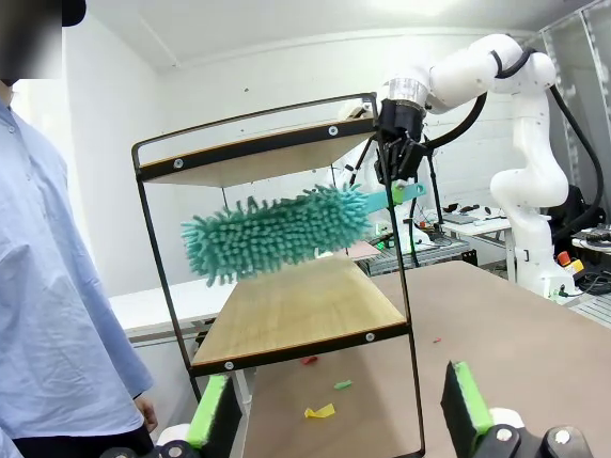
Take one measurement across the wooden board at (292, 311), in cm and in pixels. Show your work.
Actual size ≈ 19.2 cm
Edge pixels: (211, 330), (381, 292)
Size in the image = √((381 − 211)² + (330 − 292)²) = 174 px
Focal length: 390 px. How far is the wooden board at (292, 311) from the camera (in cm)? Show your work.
Depth = focal length × actual size / size in the image = 390 × 19.2 / 174 = 43.0 cm
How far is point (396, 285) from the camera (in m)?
1.006
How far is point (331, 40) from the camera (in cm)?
347.0
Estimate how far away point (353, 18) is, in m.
3.170
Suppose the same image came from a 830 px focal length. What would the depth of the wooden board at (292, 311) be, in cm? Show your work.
Depth = focal length × actual size / size in the image = 830 × 19.2 / 174 = 91.6 cm
